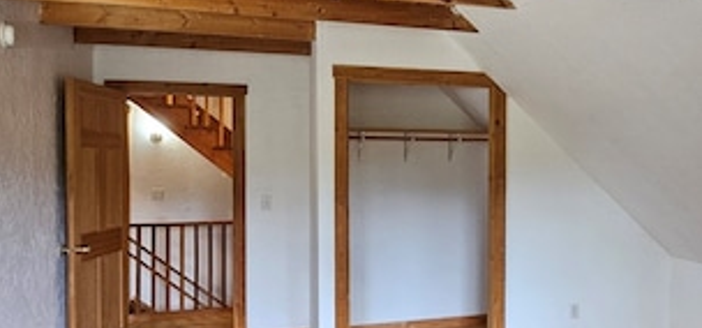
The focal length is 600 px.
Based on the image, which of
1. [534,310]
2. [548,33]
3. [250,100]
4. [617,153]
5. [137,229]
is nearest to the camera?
[548,33]

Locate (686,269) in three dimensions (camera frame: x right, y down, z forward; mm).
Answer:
(2430, 766, 3917)

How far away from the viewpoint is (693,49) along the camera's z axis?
6.62 ft

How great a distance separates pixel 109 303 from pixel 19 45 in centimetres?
178

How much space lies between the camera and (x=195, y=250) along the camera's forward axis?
6.63 m

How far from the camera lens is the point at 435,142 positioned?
16.4 feet

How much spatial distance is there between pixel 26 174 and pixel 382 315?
8.78ft

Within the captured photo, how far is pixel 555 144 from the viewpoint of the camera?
3.91 meters

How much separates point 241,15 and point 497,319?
249 centimetres

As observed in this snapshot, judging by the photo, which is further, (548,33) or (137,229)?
(137,229)

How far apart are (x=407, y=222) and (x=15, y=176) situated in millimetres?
2707

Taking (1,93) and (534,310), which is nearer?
(1,93)

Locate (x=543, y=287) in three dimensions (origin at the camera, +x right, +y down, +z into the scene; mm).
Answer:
(1353, 863, 3968)

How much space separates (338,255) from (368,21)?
1.40 metres

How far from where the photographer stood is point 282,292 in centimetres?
478

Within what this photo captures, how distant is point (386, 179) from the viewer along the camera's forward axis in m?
5.00

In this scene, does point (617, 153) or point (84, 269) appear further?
point (84, 269)

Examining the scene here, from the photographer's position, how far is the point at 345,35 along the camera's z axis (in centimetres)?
370

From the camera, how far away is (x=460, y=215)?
5043mm

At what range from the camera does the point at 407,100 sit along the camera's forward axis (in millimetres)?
5092

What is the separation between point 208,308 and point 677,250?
426 cm

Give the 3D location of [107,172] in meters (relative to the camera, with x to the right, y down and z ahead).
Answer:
(-1.53, 0.05, 4.34)

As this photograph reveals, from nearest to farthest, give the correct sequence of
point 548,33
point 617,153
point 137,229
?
point 548,33
point 617,153
point 137,229
